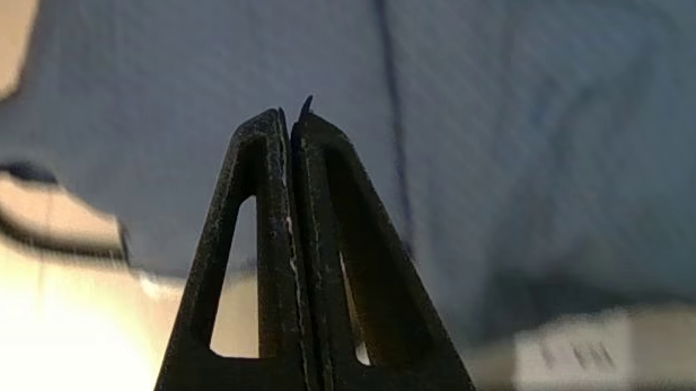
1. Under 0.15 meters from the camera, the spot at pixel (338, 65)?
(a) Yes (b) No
b
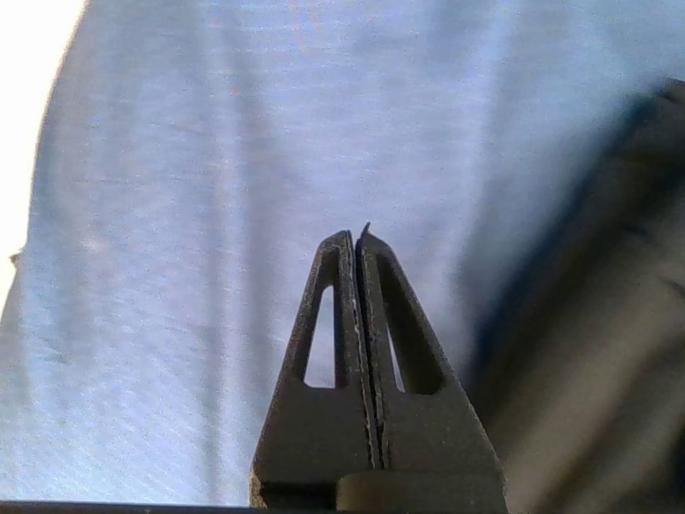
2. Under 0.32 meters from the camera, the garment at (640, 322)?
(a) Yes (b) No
a
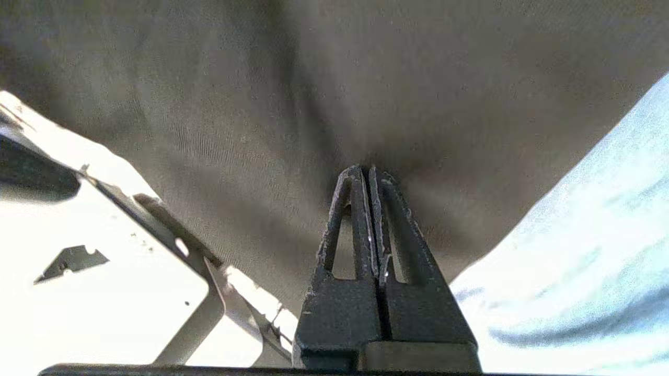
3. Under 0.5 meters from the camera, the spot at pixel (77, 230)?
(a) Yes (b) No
a
